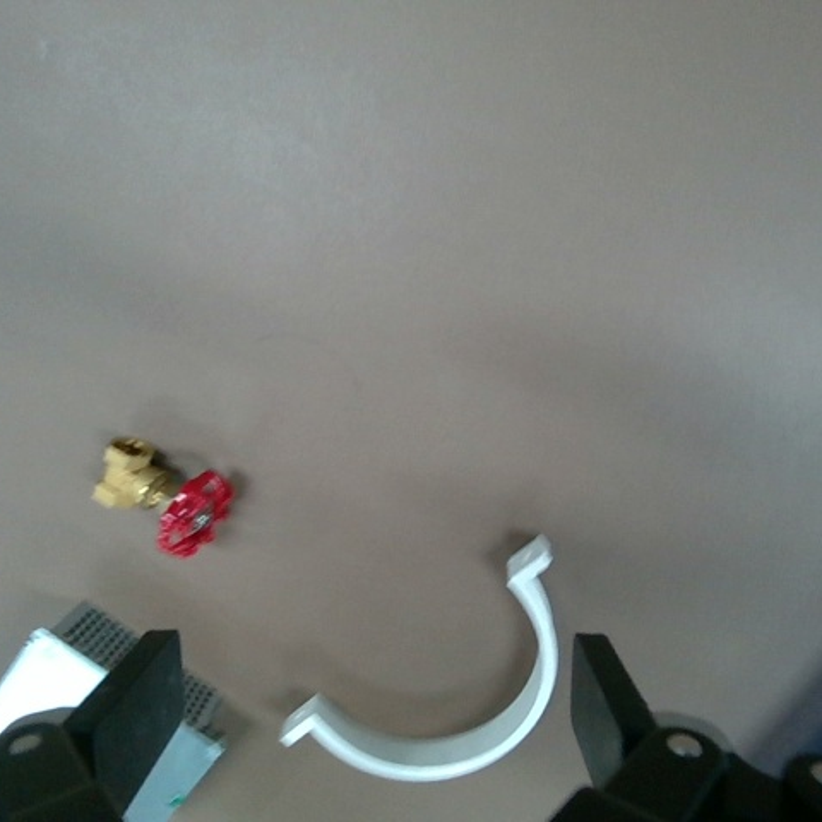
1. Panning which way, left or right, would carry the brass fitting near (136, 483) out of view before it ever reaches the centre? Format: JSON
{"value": "right"}
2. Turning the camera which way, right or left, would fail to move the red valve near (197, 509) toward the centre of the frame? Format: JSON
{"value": "right"}
